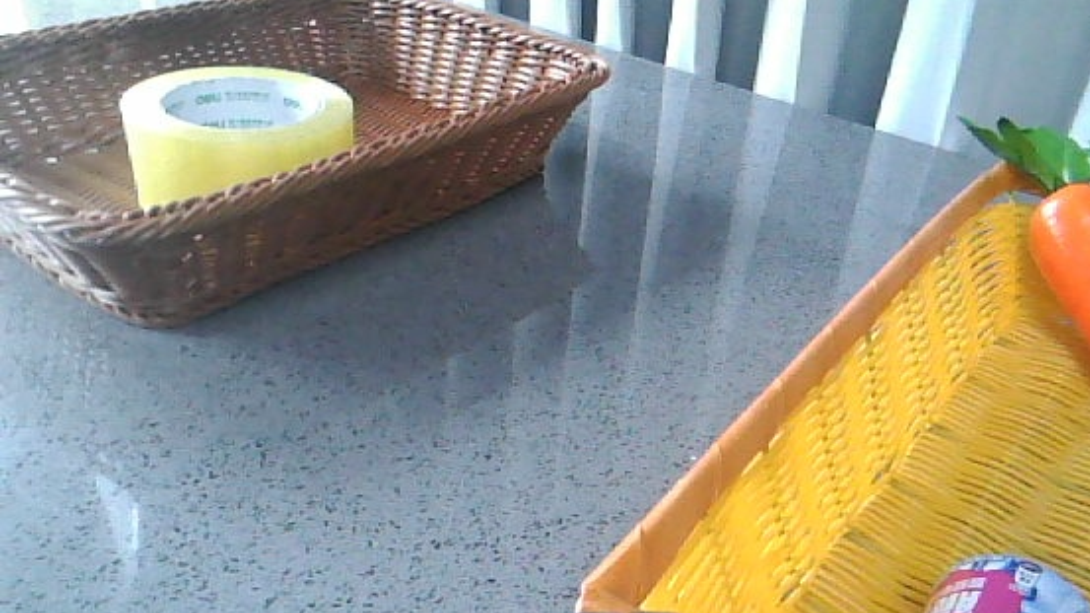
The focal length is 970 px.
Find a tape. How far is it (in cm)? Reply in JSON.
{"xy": [207, 131], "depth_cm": 47.7}
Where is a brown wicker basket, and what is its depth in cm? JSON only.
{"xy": [493, 77], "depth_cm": 64.4}
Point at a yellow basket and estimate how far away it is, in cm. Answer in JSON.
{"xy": [943, 426], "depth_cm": 41.9}
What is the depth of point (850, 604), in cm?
33.1
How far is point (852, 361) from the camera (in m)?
0.350
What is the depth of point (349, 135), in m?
0.526
